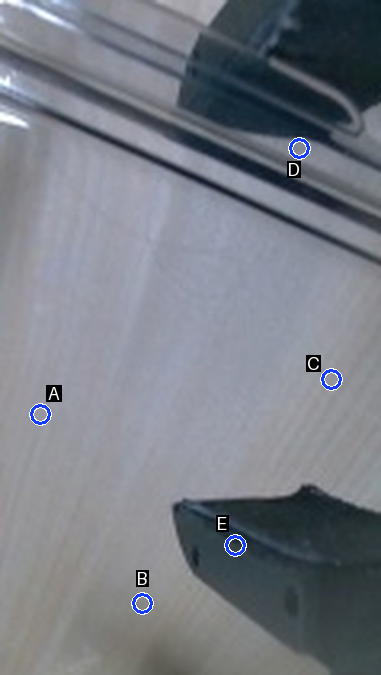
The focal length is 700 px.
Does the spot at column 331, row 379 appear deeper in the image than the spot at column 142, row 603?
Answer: no
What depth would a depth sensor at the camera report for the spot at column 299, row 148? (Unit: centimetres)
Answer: roughly 11.6cm
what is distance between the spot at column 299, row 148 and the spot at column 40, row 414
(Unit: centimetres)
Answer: roughly 8.5cm
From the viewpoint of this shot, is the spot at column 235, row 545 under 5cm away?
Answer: no
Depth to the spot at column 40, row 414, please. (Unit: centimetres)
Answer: roughly 16.2cm
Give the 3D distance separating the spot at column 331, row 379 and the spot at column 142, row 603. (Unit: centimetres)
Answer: roughly 8.5cm
